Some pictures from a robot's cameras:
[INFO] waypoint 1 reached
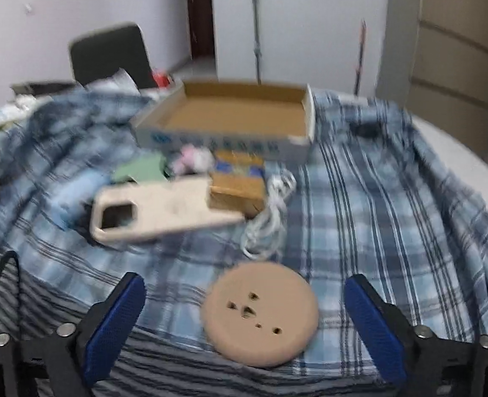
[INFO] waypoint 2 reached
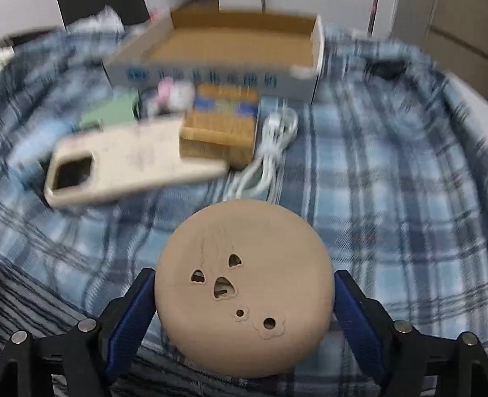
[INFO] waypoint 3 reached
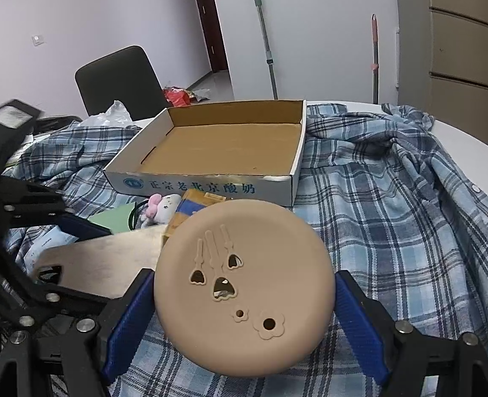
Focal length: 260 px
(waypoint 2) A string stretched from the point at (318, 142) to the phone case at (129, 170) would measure 15 cm.
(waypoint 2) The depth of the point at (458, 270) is 14 cm.
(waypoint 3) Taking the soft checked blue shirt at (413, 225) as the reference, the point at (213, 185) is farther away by 6 cm.
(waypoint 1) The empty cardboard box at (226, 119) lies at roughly 40 cm from the camera.
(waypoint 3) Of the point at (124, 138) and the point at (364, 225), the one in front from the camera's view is the point at (364, 225).
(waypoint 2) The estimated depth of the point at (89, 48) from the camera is 31 cm.
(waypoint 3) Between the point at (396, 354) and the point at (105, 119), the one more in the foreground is the point at (396, 354).
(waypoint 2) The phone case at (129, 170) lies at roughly 17 cm from the camera.
